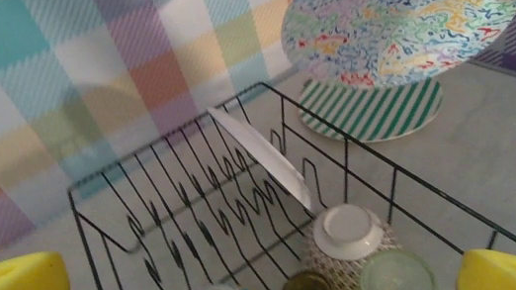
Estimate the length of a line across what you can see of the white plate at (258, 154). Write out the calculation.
Real span: about 15.5 cm
Edge pixels: (219, 108), (311, 199)
Apparent span = sqrt((311 - 219)^2 + (199 - 108)^2) = 129 px
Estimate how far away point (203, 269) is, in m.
0.496
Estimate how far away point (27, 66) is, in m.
0.573
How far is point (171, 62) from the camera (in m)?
0.702
